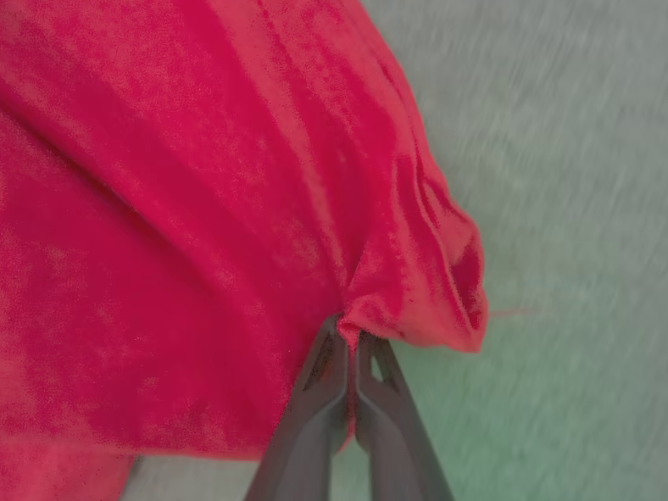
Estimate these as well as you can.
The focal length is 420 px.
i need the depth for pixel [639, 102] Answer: about 11.2 centimeters
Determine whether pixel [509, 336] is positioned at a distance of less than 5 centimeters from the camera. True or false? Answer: false
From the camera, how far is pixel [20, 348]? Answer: about 11.2 centimeters
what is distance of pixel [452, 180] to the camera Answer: about 11.1 centimeters
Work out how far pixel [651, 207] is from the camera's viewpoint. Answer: about 11.3 centimeters
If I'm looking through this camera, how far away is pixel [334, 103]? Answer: about 10.5 centimeters
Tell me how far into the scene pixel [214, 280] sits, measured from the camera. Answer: about 11.0 centimeters
